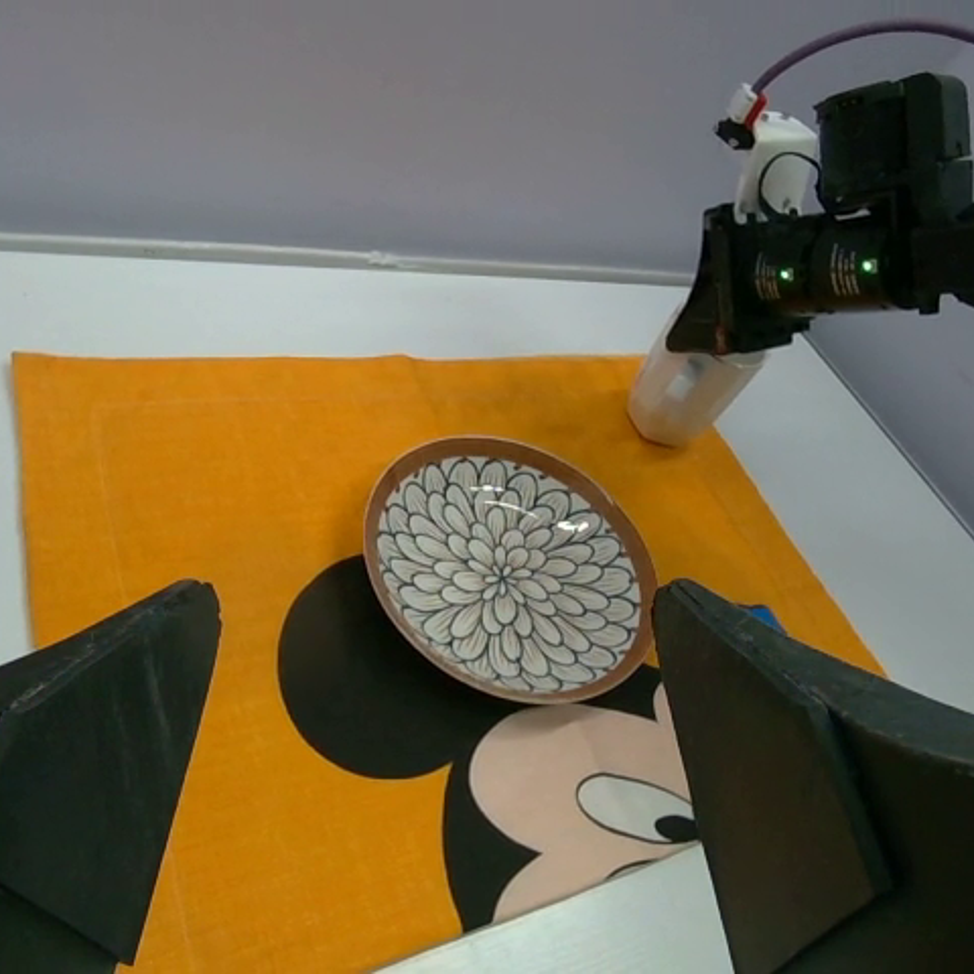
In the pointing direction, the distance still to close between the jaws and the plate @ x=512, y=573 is 8.6 in.
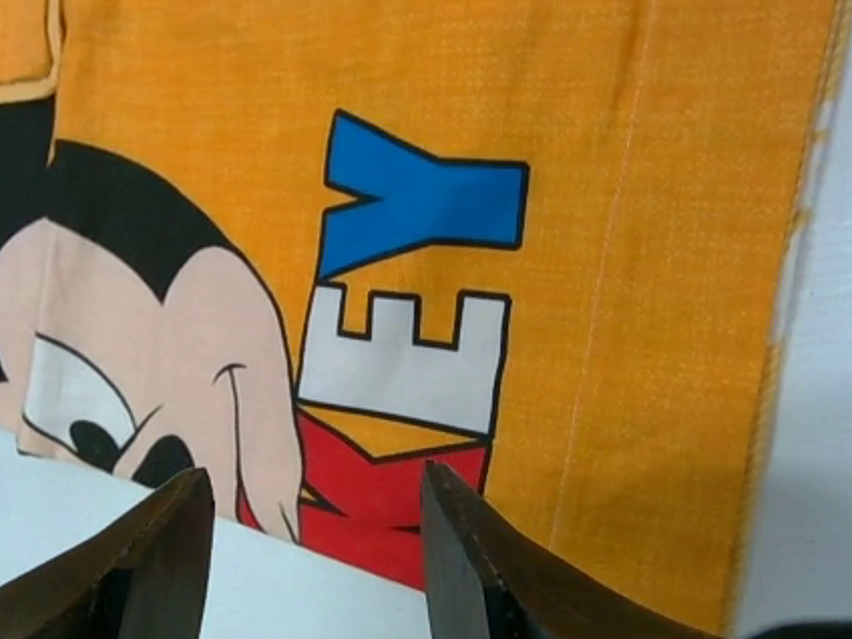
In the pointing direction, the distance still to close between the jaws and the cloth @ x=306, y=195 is 5.5 in.
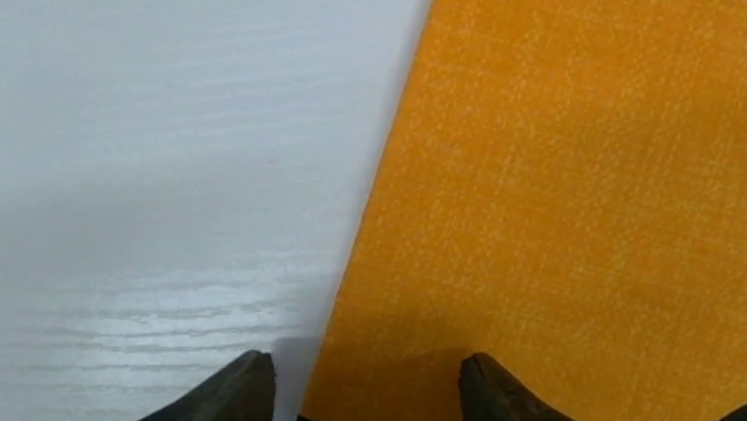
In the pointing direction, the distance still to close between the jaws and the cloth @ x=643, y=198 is 0.9 in.
